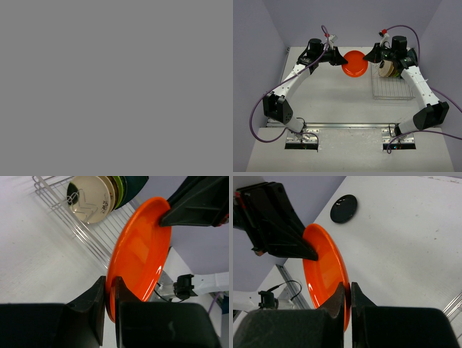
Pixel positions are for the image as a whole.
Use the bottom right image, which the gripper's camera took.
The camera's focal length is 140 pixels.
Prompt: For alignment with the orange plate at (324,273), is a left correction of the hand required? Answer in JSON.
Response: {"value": true}

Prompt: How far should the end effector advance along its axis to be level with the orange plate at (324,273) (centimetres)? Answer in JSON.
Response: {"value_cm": 5.4}

